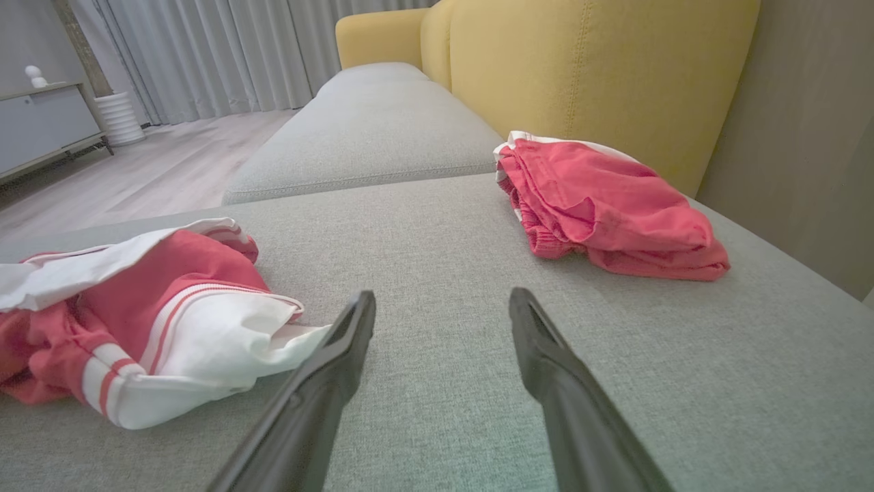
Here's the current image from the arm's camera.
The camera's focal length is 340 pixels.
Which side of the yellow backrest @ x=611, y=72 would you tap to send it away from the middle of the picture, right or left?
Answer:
Left.
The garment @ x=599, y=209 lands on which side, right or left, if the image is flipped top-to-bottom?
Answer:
Right.
